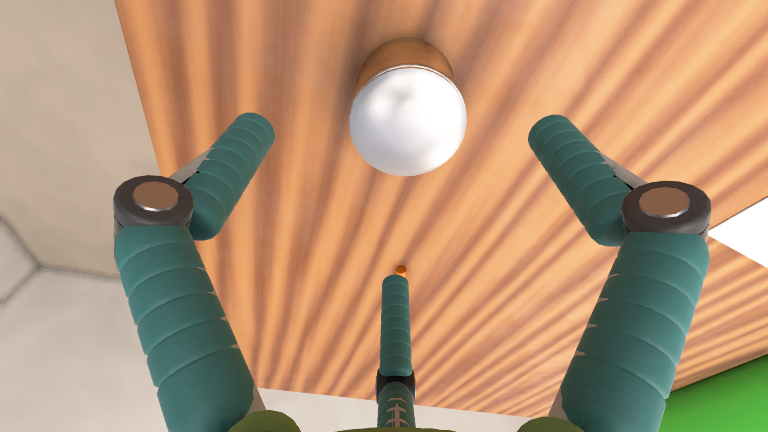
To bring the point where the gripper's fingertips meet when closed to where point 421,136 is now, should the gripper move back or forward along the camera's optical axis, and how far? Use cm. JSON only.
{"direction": "forward", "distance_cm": 5.0}

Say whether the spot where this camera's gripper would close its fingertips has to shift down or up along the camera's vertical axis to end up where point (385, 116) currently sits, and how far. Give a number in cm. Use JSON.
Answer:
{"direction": "up", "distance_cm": 4.5}

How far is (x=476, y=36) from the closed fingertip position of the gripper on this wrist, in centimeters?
13.3

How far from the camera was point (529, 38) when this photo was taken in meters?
0.197

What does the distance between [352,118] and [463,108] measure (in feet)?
0.199

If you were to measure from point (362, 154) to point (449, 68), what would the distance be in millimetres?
75

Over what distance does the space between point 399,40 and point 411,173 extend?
82mm

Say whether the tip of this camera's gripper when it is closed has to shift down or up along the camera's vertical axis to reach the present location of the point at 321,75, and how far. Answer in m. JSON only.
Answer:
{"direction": "up", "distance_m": 0.086}

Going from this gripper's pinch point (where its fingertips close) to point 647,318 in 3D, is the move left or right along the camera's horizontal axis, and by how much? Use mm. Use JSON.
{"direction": "right", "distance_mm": 39}

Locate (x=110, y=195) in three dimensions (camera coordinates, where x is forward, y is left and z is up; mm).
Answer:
(1295, 1117, 84)

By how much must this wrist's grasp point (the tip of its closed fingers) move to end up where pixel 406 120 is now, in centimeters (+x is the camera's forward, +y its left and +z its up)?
(4.4, -0.6, 4.4)

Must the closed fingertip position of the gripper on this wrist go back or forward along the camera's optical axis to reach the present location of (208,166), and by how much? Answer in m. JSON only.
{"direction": "back", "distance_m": 0.049}

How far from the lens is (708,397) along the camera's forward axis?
1.762ft

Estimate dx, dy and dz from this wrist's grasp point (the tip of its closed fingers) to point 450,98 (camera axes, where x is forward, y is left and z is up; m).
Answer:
(0.036, -0.029, 0.053)

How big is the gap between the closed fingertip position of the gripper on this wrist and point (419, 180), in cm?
14.7

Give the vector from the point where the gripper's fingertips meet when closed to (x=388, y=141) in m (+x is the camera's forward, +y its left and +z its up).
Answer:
(0.053, 0.003, 0.034)

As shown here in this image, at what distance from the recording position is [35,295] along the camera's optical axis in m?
1.532

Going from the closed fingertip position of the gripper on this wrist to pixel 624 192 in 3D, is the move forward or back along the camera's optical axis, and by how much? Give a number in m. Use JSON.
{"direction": "back", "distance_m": 0.057}

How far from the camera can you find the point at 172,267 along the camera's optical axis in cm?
6.1

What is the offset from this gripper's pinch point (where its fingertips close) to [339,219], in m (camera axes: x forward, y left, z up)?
(0.177, 0.049, -0.012)
